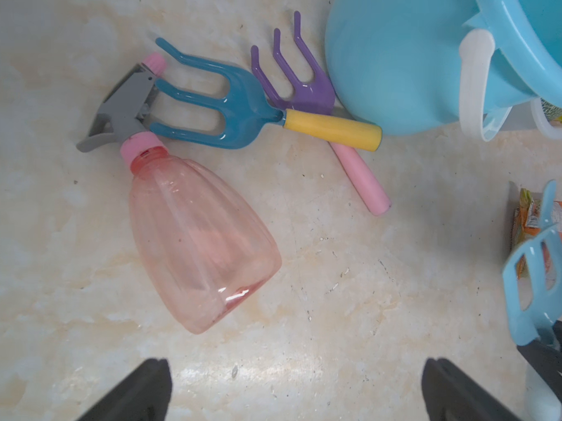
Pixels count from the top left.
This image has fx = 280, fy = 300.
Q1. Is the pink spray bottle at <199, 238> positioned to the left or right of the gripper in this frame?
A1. left

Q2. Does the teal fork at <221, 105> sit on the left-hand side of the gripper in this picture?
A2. Yes

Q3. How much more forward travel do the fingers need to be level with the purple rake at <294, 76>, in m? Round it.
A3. 0.25

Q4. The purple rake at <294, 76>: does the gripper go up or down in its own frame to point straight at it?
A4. up

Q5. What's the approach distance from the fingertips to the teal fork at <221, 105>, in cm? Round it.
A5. 20

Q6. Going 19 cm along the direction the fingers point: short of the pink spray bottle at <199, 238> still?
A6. No

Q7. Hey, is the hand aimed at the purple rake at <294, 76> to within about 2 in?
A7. No

